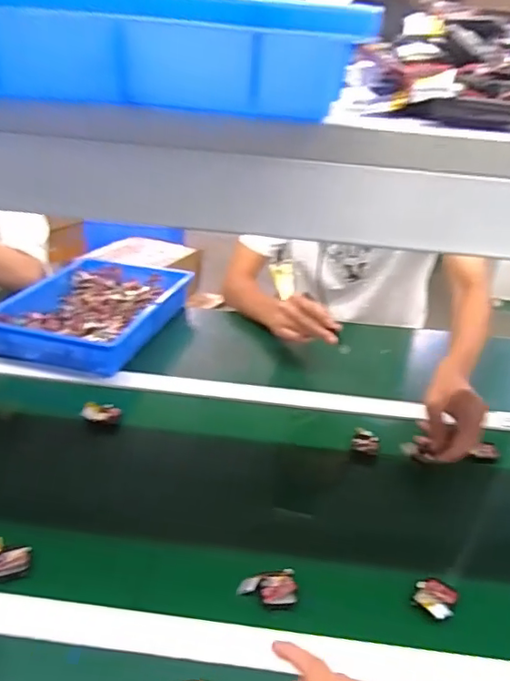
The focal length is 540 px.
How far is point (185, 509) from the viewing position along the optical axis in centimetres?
80.1

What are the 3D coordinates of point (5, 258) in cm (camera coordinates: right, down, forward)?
(-45.6, -13.4, 102.6)

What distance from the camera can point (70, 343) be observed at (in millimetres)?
859

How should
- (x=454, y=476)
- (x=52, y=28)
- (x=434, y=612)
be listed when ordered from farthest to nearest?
1. (x=454, y=476)
2. (x=434, y=612)
3. (x=52, y=28)

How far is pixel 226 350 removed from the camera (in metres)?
1.03

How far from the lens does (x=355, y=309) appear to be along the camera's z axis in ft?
3.81

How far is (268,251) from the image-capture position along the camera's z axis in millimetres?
1162

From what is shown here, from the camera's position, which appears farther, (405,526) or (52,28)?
(405,526)

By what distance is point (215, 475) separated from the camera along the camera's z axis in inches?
32.40

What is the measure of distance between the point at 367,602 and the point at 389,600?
0.073 ft

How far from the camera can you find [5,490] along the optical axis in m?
1.08

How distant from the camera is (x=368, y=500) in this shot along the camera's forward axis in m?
0.82

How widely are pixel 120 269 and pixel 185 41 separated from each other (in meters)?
0.89

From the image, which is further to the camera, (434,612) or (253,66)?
(434,612)

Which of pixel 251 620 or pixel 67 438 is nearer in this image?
pixel 251 620

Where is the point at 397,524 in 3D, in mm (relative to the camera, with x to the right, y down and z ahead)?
(222, 291, 794)

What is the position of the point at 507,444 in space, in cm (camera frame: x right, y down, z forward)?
(41.5, 17.9, 86.8)

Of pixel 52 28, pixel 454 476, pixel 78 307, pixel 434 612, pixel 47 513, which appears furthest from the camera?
pixel 47 513

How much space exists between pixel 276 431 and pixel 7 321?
50.1cm

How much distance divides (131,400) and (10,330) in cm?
21.8

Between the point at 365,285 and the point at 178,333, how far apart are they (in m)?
0.40

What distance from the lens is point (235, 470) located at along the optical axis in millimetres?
836

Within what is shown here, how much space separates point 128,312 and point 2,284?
0.28 m
